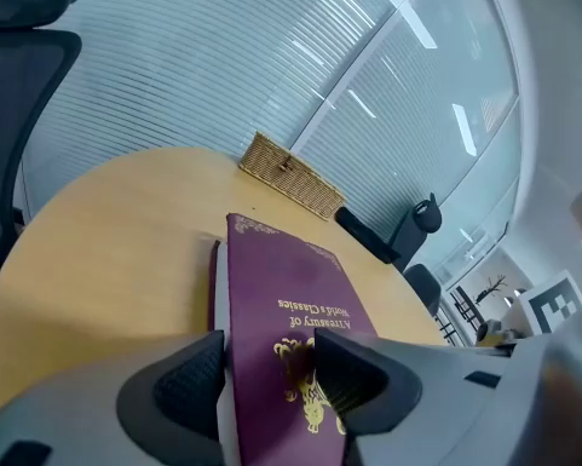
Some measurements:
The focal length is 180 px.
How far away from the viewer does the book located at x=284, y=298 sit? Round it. 0.11 meters.
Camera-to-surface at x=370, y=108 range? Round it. 0.61 meters.
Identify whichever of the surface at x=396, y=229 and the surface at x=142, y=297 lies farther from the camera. The surface at x=396, y=229.
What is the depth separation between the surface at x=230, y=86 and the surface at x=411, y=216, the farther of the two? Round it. 0.41 meters.
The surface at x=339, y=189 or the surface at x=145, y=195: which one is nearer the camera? The surface at x=145, y=195.
